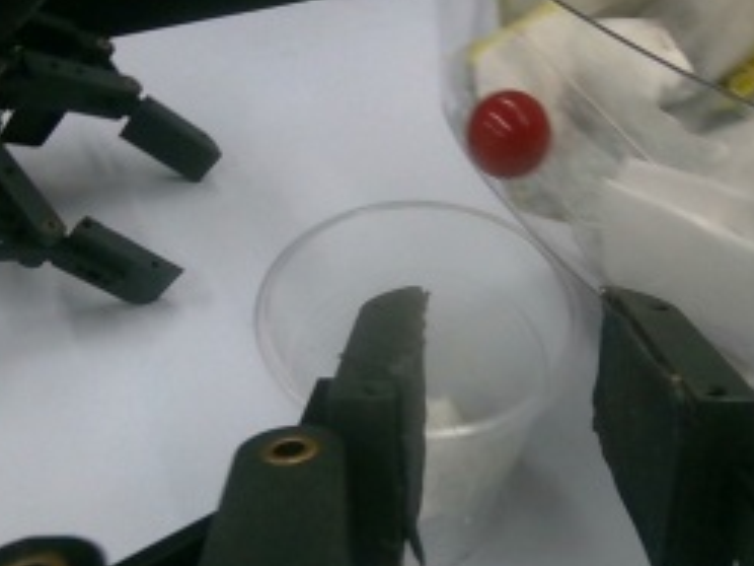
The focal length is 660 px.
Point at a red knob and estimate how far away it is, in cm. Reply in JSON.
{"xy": [509, 135], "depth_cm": 12.6}
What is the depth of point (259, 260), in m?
0.284
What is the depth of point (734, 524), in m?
0.076
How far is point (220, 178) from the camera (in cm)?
32.2
